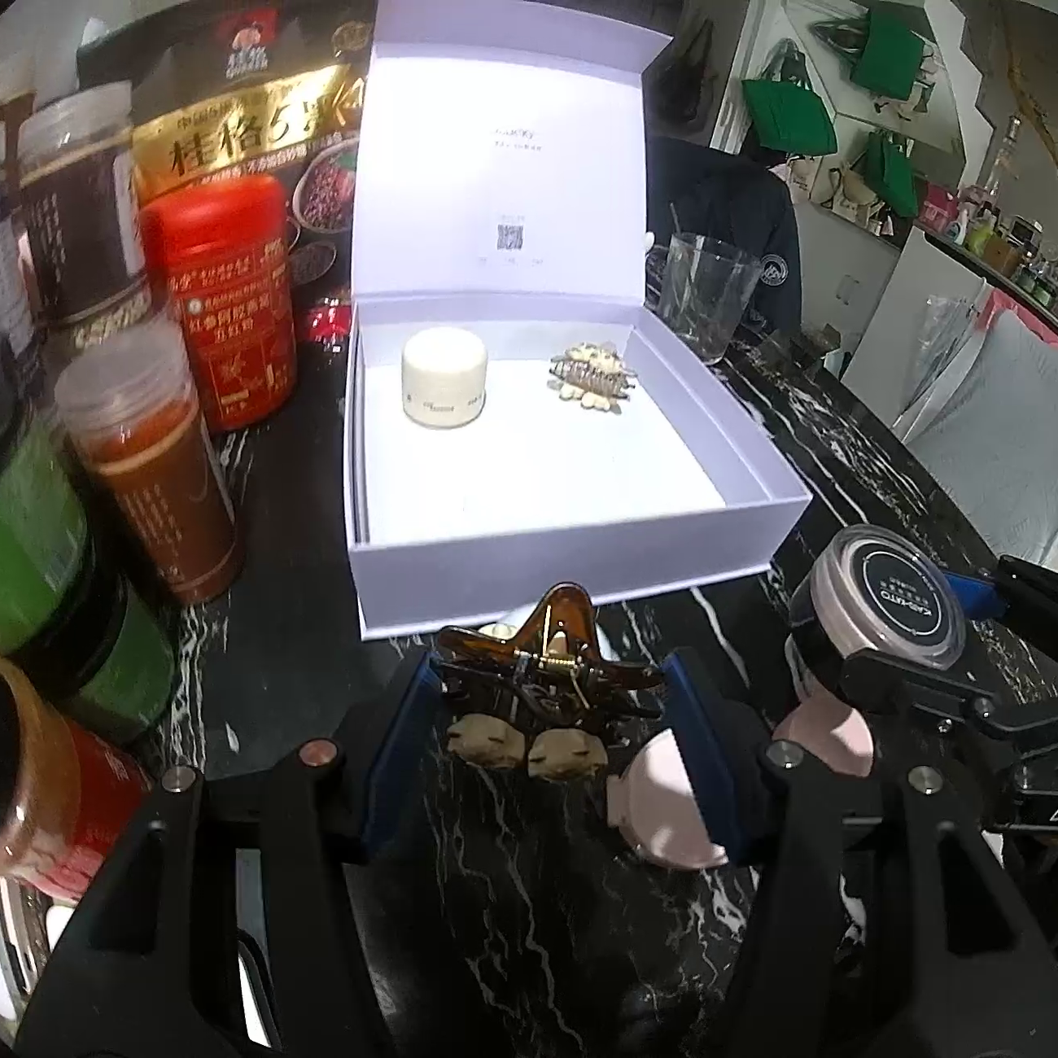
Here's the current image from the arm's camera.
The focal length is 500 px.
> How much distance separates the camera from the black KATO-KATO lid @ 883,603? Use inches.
approx. 5.3 in
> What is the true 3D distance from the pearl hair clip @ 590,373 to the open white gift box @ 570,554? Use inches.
approx. 6.7 in
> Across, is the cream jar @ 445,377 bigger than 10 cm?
no
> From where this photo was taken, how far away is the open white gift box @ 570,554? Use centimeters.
approx. 20.4 cm
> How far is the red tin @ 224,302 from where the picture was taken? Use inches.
approx. 8.4 in
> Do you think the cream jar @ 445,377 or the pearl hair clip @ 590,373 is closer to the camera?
the cream jar
